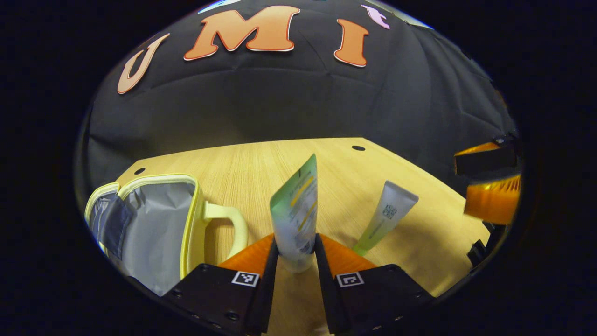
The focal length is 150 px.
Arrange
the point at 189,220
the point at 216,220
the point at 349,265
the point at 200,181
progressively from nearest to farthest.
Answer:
1. the point at 349,265
2. the point at 189,220
3. the point at 216,220
4. the point at 200,181

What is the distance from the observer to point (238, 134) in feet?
1.699

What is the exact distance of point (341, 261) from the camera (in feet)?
0.290

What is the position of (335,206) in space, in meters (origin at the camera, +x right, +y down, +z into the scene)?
(0.073, 0.078, 0.280)

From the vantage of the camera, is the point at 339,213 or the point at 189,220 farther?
the point at 339,213

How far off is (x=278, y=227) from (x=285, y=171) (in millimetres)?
303

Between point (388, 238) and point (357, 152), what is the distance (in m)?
0.394

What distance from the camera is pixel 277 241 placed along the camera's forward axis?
0.105 m

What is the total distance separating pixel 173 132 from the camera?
410 mm

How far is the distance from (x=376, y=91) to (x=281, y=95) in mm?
450

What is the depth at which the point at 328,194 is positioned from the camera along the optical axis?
312 mm

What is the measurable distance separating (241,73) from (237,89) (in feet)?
0.230

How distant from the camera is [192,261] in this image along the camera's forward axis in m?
0.102

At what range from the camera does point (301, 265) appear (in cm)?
11.9

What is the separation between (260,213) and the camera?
255 millimetres

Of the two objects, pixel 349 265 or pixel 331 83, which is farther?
pixel 331 83

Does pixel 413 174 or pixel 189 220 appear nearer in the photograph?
pixel 189 220

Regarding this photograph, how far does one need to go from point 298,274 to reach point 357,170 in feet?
1.152

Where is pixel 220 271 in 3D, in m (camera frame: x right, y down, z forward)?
(-0.047, 0.069, 0.062)

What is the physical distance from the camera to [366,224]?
236 millimetres

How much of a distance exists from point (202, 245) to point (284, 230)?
154 millimetres

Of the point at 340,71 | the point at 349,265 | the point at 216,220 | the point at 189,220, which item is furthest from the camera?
the point at 340,71

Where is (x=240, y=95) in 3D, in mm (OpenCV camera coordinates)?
(-196, -296, 422)
